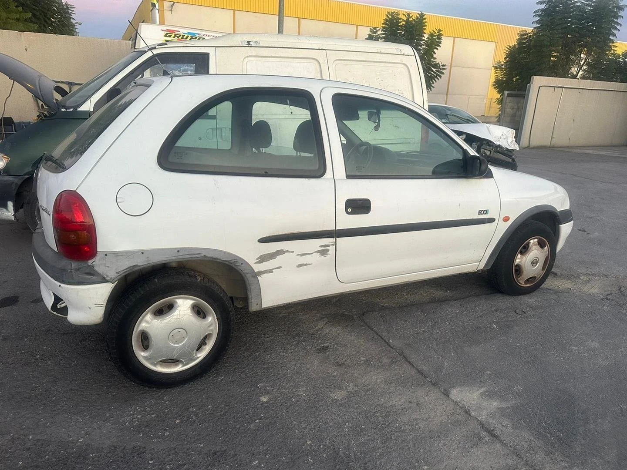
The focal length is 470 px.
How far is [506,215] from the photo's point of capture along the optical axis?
370cm

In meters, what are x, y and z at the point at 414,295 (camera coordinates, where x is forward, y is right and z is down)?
(4.18, 0.89, 0.53)

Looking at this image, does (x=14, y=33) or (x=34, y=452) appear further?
(x=14, y=33)

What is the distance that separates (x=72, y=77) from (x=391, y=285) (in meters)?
11.9

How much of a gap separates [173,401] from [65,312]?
79cm

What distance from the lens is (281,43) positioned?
546cm

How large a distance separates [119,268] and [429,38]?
2080 centimetres

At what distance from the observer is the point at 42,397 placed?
2699mm

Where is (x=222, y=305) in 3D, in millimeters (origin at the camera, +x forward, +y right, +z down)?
(2828, -541, 419)

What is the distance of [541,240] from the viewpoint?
404 centimetres

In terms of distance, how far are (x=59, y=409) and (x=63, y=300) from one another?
609 millimetres

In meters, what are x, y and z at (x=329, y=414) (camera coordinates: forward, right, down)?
(2.63, 0.09, 1.00)

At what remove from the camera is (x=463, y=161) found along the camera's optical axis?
3.45 meters

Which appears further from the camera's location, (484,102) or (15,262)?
(484,102)

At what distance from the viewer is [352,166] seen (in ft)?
10.1

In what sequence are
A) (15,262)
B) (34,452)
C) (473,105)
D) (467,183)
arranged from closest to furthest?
(34,452), (467,183), (15,262), (473,105)

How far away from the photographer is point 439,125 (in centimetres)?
345

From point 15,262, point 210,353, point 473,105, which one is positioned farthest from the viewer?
point 473,105

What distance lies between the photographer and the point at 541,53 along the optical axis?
20.7 m

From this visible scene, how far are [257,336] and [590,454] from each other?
2.11 m

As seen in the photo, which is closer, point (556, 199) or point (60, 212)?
point (60, 212)

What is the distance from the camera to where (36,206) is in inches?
144

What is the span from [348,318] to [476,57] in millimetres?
33656
